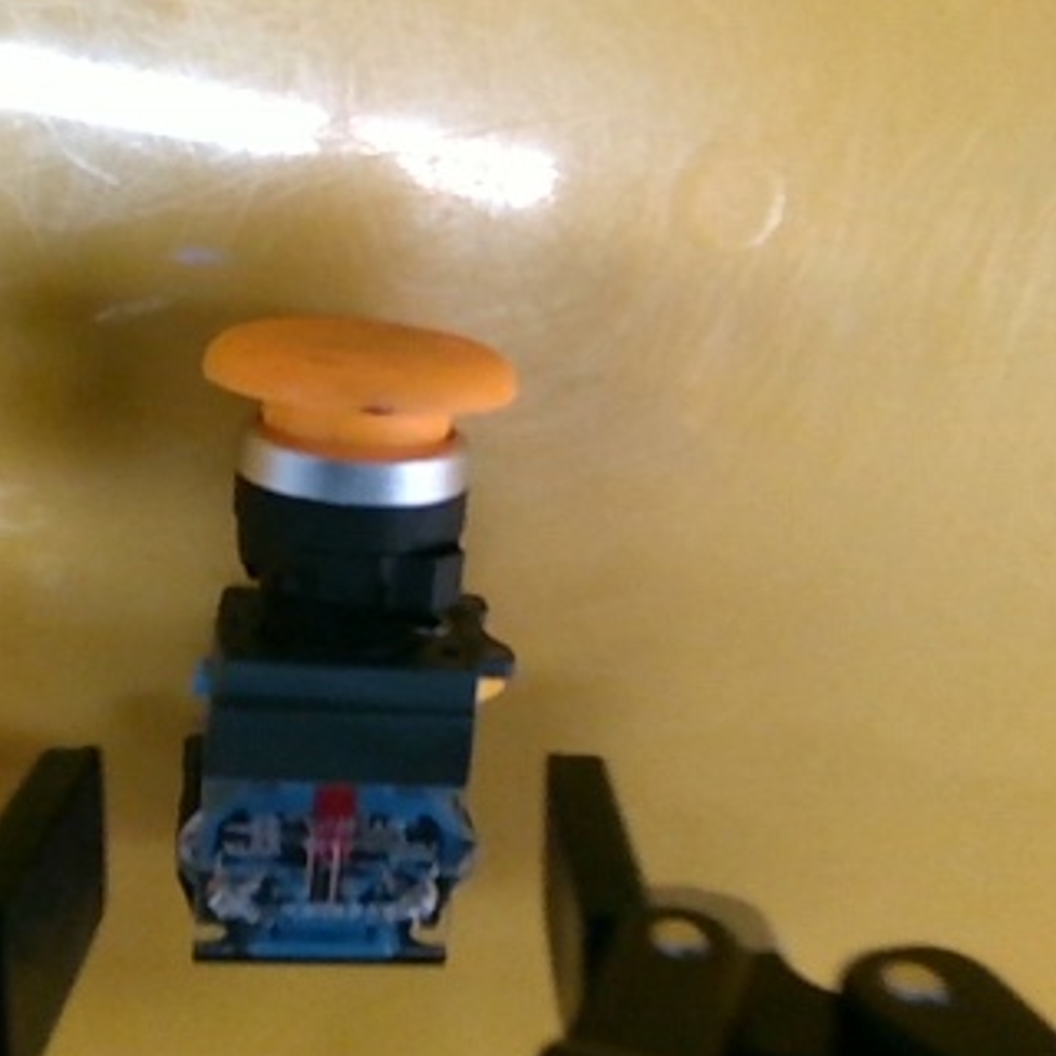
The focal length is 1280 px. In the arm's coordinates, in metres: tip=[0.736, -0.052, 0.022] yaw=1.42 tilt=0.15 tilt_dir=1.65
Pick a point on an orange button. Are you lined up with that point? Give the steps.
Orange button: at (334, 631)
Spot straight below the gripper: (330, 823)
Gap right in the image ≈ 0.000 m
Gap up in the image ≈ 0.025 m
Image right, in the arm's axes = (cos(yaw), sin(yaw)) = (cos(1.42), sin(1.42)) = (0.150, 0.989)
Image up, in the arm's axes = (-sin(yaw), cos(yaw)) = (-0.989, 0.150)
Move = gap right · image right + gap up · image up = 0.000 · (0.150, 0.989) + 0.025 · (-0.989, 0.150) = (-0.025, 0.004) m
Target = tip + move = (0.736, -0.052) + (-0.025, 0.004) = (0.711, -0.048) m
Distance to move = √((-0.025)² + 0.004²) = 0.025 m
Lined up (within 0.02 m)? 0.025 ≥ 0.02, so no
